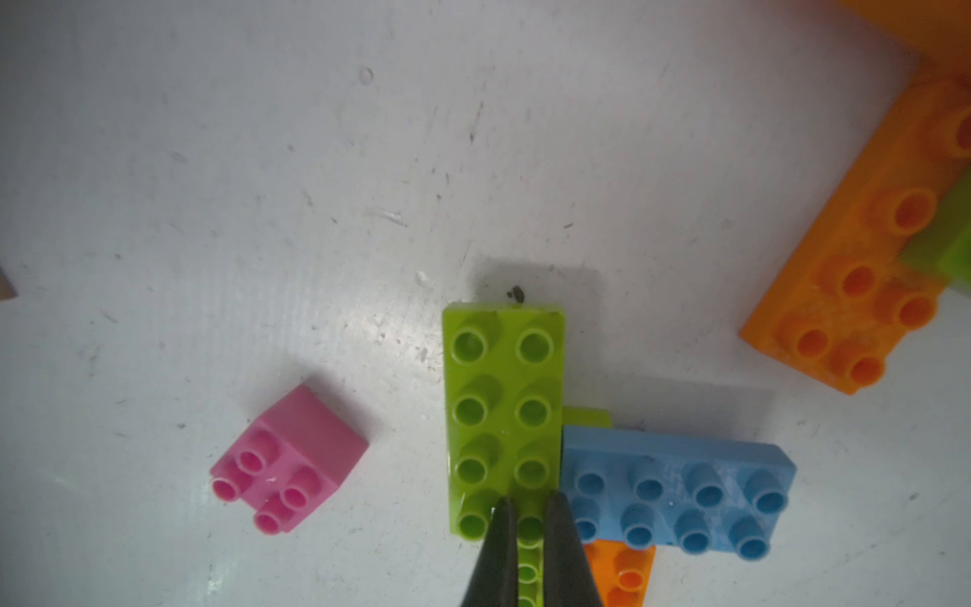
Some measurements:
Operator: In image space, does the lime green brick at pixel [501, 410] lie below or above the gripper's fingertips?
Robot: Above.
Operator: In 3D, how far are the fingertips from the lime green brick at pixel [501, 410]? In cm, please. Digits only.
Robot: 2.9
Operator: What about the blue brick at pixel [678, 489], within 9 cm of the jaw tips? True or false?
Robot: True.
